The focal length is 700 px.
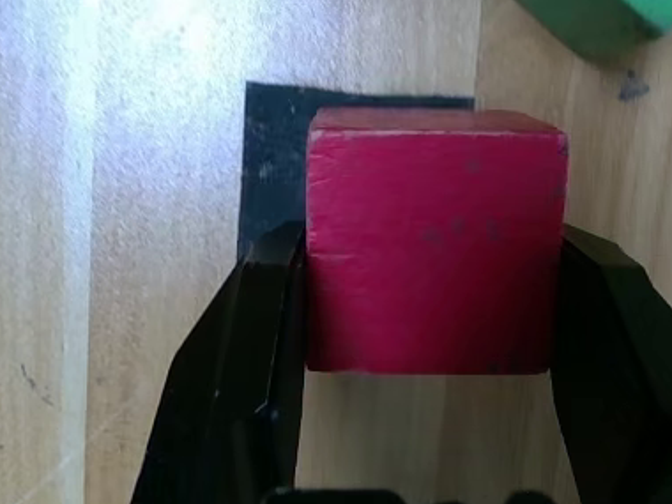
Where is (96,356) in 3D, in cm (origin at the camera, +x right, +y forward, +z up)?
(-5.3, 16.0, -2.3)

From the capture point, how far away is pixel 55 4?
5.77 inches

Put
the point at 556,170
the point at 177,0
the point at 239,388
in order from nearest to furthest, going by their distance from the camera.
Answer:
1. the point at 239,388
2. the point at 556,170
3. the point at 177,0

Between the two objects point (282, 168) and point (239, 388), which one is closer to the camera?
point (239, 388)

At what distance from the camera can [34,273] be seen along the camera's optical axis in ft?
0.516

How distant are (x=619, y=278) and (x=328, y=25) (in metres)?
0.083

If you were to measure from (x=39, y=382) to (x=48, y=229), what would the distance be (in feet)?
0.115

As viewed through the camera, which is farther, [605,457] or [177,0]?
[177,0]

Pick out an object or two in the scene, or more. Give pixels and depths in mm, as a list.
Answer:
- red block (435, 239): 110 mm

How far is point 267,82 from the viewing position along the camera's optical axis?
5.92 inches

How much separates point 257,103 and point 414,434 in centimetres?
8.3

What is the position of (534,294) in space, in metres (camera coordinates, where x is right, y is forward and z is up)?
(0.032, 0.113, -0.007)

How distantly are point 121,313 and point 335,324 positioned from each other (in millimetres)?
65

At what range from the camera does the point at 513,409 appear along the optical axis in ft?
0.533

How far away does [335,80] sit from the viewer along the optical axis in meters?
0.150

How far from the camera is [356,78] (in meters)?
0.150

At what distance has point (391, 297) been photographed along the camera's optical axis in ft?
0.372

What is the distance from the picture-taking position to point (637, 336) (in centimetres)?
9.1
